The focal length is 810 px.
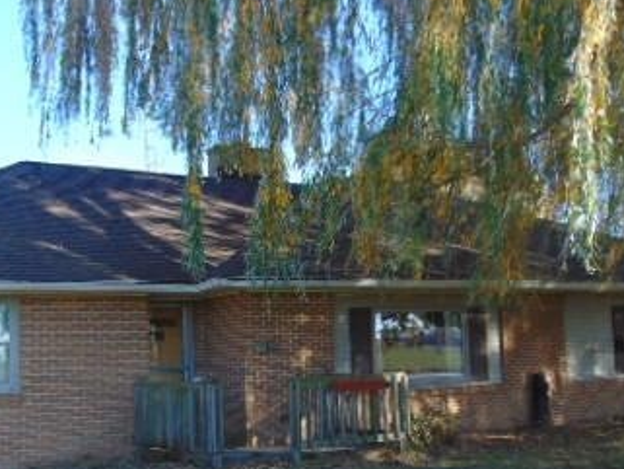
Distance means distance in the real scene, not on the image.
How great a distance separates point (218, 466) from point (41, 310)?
10.4 feet

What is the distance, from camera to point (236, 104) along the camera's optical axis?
272 inches

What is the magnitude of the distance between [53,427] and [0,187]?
4.86 m

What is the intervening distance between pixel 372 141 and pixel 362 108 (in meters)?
0.63

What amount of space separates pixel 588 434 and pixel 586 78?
9.02 meters

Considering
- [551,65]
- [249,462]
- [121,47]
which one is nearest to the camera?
[551,65]

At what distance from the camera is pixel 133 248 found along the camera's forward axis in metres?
12.0

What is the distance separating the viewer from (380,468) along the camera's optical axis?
391 inches

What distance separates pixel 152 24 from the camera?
7.39 meters

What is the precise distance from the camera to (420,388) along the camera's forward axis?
1264 centimetres

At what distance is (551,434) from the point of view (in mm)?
12766

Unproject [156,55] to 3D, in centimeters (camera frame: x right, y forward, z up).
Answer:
(-141, 739, 161)

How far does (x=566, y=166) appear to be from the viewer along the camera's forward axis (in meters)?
6.66

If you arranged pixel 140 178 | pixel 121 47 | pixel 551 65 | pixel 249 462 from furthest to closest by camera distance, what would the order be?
pixel 140 178 > pixel 249 462 > pixel 121 47 > pixel 551 65

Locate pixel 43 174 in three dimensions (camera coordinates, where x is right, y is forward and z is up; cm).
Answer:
(-487, 1455, 109)

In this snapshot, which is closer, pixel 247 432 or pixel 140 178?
pixel 247 432

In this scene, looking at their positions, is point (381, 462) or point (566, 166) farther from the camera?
point (381, 462)

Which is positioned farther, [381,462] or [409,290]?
[409,290]

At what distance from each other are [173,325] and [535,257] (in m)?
5.90

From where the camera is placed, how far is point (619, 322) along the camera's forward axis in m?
15.2

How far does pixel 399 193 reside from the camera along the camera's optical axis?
22.3 feet

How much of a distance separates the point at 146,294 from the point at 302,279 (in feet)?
8.87

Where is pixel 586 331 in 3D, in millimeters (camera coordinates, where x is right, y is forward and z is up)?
(4870, 14812, -1751)
